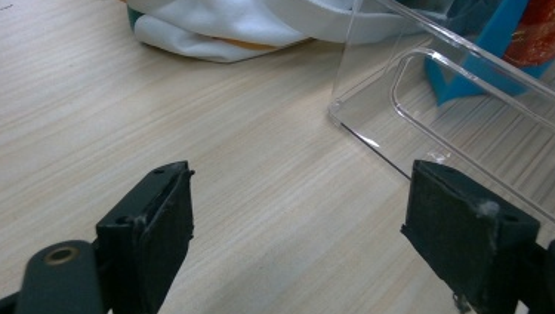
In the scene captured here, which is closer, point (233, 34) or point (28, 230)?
point (28, 230)

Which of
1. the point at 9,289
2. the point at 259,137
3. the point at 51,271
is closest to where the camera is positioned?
the point at 51,271

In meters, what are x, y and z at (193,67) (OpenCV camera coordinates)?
(-0.056, -0.059, 0.212)

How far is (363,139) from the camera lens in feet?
0.60

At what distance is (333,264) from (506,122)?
14.6 cm

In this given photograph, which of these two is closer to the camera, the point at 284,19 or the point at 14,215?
the point at 14,215

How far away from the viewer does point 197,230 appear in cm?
14.9

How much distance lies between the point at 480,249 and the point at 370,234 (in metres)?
0.09

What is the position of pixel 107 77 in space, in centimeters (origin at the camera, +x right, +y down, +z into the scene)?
(-10.8, -5.0, 20.2)

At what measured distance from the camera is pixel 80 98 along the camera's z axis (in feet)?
0.63

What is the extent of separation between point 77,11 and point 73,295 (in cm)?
25.8

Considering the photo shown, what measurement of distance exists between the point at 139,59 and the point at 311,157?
0.13 metres

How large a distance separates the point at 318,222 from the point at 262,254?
0.03 metres

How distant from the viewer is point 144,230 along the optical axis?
0.221 feet

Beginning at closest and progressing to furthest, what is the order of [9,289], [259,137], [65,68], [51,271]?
[51,271] < [9,289] < [259,137] < [65,68]

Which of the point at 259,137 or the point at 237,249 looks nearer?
the point at 237,249

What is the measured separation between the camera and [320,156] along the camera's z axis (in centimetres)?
17.6

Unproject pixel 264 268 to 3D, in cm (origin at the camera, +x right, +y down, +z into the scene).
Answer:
(-0.6, 4.9, 14.0)

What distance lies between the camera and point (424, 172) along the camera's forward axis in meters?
0.09

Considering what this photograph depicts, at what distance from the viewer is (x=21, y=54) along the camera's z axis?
8.28 inches

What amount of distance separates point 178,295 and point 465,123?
18.5 cm

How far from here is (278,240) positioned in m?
0.15

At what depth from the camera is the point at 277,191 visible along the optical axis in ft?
0.53
